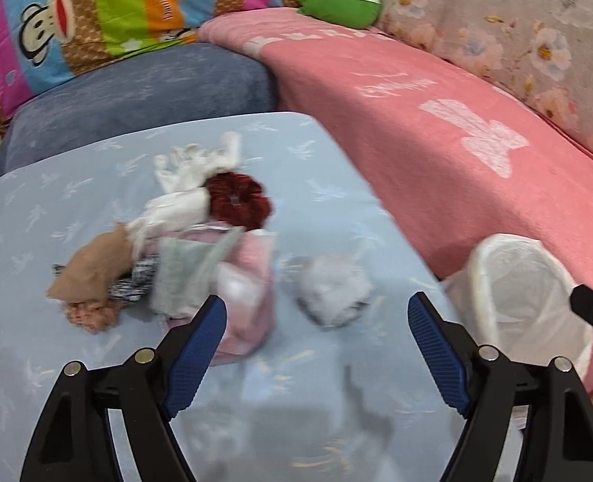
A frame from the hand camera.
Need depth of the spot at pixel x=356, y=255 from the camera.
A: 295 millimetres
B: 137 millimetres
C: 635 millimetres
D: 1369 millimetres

A

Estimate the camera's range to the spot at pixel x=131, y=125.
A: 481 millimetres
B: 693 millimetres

A

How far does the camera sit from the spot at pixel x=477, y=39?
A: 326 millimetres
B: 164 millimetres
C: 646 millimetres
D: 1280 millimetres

C

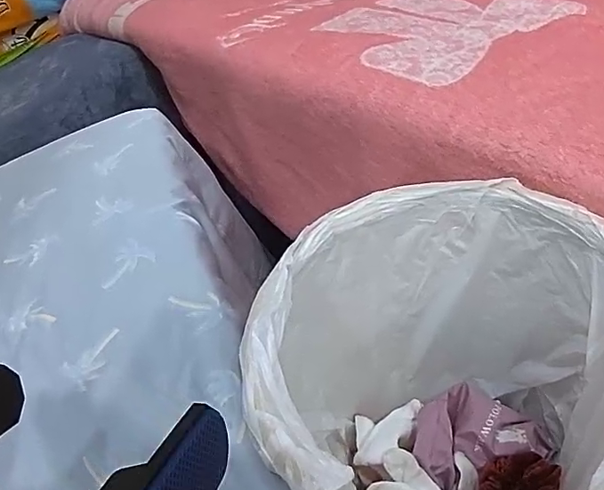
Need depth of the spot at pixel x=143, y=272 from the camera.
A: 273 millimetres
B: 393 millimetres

B

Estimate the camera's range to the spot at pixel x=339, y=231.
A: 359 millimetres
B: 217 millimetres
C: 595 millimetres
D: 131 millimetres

A

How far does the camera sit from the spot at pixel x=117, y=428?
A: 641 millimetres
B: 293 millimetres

B

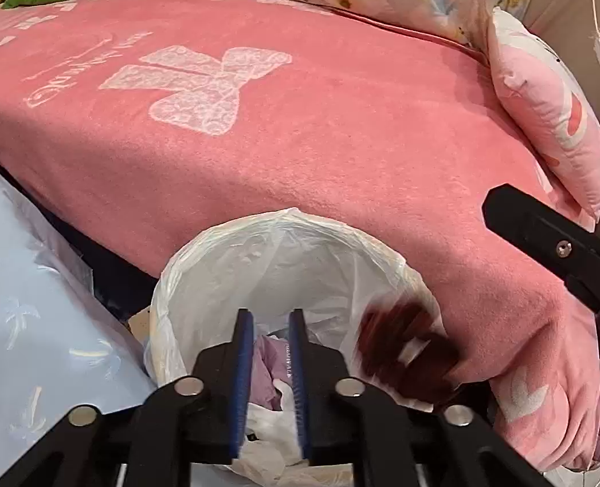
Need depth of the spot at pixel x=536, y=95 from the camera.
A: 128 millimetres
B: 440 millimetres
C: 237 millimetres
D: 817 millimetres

B

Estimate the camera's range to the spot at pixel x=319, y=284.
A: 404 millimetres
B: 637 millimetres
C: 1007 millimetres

A

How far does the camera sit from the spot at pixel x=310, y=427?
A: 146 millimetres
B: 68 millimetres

B

